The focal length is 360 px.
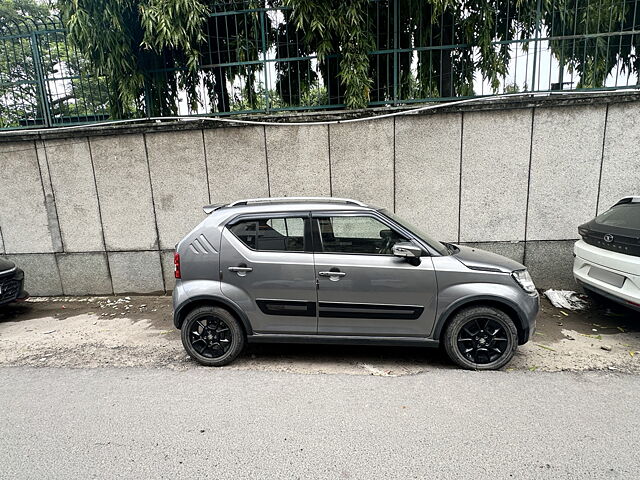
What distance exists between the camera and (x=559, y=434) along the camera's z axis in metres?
2.62

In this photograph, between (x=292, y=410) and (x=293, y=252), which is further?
(x=293, y=252)

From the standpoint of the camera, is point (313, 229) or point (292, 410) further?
point (313, 229)

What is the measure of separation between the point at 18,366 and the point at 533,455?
16.3 feet

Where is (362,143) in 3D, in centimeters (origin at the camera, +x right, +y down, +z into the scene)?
(70, -158, 596)

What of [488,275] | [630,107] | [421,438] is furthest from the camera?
[630,107]

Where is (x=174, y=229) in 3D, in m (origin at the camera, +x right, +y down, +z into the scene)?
(-2.56, -0.18, 6.39)

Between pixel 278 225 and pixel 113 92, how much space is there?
4.95 m

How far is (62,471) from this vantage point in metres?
2.36

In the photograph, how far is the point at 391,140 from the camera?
5.92 meters

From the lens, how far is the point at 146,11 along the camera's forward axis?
5477mm

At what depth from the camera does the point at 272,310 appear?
12.2ft

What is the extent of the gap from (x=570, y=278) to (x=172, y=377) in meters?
6.12

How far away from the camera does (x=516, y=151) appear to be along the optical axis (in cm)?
577

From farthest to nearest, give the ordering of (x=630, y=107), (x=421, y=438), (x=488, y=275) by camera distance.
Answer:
1. (x=630, y=107)
2. (x=488, y=275)
3. (x=421, y=438)

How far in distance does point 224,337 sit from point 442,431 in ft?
7.45

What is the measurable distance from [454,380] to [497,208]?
3534 mm

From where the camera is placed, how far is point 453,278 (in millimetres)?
3531

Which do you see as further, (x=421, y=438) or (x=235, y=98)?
(x=235, y=98)

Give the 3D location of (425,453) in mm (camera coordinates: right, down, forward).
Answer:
(715, 1448, 2463)

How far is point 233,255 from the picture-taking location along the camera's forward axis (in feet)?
12.2

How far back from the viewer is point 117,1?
5543 mm

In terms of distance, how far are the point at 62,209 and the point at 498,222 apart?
755 cm
